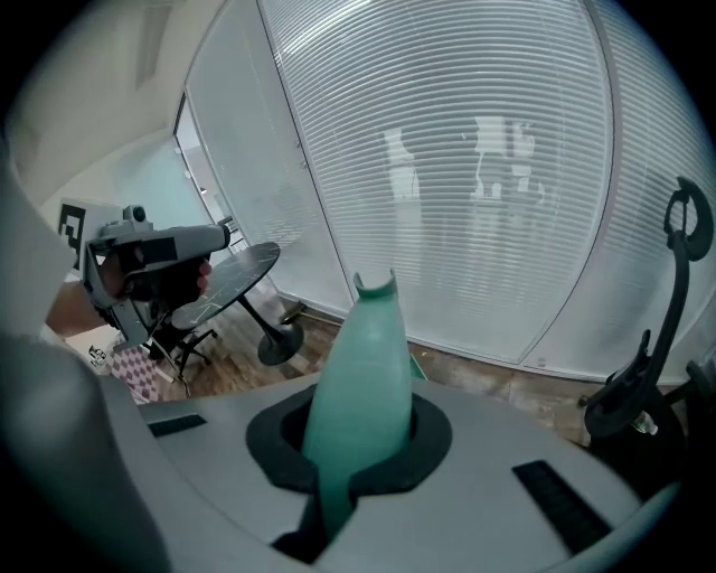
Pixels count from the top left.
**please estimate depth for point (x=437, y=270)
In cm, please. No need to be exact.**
Point (x=437, y=270) is at a depth of 71 cm.

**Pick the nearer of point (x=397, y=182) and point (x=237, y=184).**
Comparing point (x=397, y=182) with point (x=237, y=184), the nearer to the camera is point (x=397, y=182).

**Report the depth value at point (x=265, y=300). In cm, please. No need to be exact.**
The camera's distance to point (x=265, y=300) comes out to 189 cm.

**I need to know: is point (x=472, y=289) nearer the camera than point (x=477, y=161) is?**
No

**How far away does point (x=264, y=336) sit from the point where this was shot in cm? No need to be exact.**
Point (x=264, y=336) sits 141 cm from the camera.

